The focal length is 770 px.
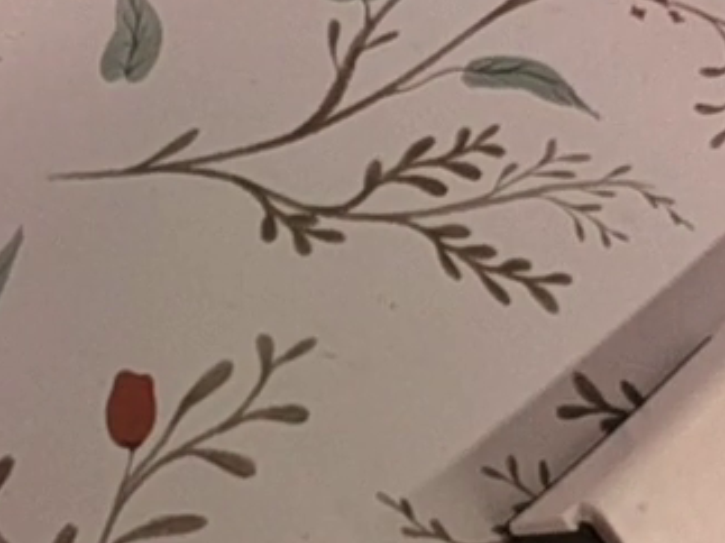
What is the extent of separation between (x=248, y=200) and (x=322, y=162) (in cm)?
1.4

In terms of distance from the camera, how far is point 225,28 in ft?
0.433

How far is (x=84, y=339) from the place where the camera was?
0.107 meters

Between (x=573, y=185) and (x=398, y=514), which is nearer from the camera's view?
(x=398, y=514)

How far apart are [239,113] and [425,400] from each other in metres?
0.056

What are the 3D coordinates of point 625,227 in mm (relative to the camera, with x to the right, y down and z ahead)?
(47, -8, 132)

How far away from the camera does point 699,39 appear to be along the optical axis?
15.5 centimetres

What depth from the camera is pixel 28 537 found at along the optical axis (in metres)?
0.095

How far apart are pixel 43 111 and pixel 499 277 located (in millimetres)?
81

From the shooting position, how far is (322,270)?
118mm

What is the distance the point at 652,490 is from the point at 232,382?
0.197ft

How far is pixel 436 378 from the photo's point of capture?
0.378 ft

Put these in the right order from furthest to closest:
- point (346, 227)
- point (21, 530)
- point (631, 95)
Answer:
point (631, 95)
point (346, 227)
point (21, 530)

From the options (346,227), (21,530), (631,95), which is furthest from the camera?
(631,95)

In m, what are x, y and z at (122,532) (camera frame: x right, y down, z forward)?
(-0.033, 0.036, 0.098)

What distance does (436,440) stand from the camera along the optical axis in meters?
0.112

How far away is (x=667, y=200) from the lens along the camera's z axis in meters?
0.137

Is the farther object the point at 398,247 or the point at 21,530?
the point at 398,247

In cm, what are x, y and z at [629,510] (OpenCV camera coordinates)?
(3.3, 2.8, 8.6)

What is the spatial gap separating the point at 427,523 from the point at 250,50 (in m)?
0.085

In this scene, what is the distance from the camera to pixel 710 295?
0.131m

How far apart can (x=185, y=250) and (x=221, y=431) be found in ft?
0.094

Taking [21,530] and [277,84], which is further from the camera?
[277,84]
